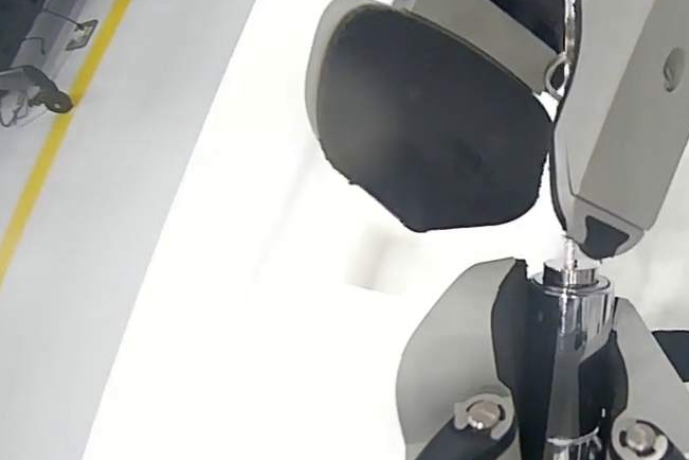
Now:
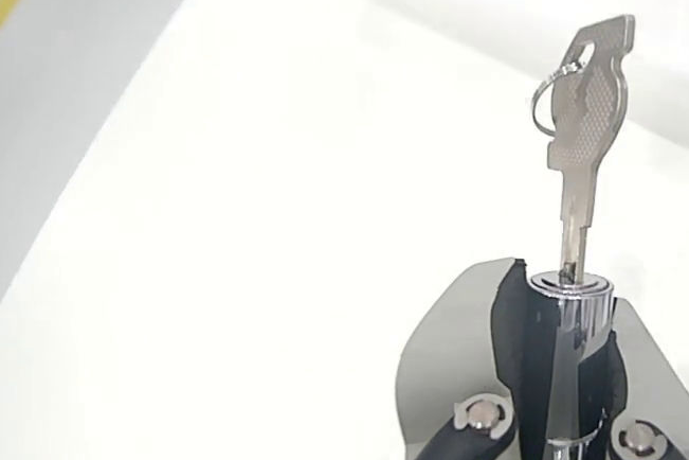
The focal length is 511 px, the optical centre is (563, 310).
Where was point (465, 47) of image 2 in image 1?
[336, 340]
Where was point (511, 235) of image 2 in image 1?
out of view
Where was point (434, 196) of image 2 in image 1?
out of view
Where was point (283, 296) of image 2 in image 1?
out of view
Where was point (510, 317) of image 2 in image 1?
on the gripper
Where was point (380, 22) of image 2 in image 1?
[269, 336]
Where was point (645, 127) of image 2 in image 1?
hidden
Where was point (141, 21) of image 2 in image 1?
[117, 269]
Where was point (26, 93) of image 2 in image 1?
[30, 359]
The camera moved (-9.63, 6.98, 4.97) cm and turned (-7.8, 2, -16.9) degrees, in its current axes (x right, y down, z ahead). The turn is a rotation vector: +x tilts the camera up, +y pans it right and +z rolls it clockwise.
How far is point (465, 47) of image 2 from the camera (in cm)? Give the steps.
Same point in image 1: (336, 340)
Lens distortion: small
Without the rotation = (336, 340) rotated by (7.8, -2, 16.9) degrees = (324, 199)
Parallax in y = 199 − 47 = 152 px
Pixels from centre = 199 − 310 = -111 px
Depth = (focal length × move down − pixels from centre × move ahead) ÷ parallax = (511 × 6.98 − (-111) × 4.97) ÷ 152 = (3566.78 − (-551.67)) ÷ 152 = 4118.45 ÷ 152 = 27.1 cm
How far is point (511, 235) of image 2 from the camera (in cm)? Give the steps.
Same point in image 1: out of view, so can't triangulate
Depth ≈ 23.9 cm
